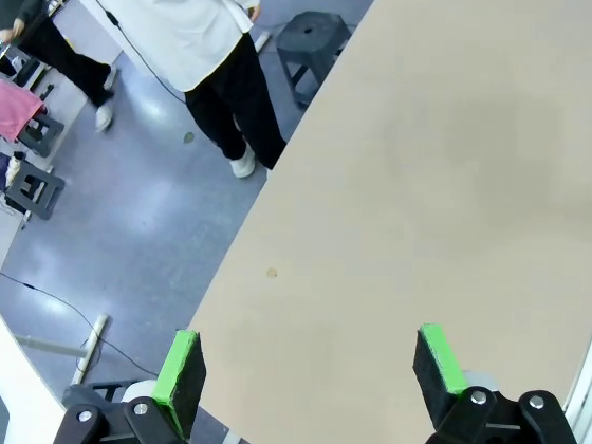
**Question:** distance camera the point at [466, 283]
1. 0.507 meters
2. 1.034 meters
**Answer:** 1

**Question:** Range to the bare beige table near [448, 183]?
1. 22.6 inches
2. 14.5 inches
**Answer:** 1

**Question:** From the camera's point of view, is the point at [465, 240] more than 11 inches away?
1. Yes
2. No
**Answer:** 1

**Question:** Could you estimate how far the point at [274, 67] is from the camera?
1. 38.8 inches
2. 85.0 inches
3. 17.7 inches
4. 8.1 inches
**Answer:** 2

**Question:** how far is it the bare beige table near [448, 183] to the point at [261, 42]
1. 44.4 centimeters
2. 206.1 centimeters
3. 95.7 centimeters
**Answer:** 2

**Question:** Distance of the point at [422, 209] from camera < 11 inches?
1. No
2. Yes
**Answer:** 1

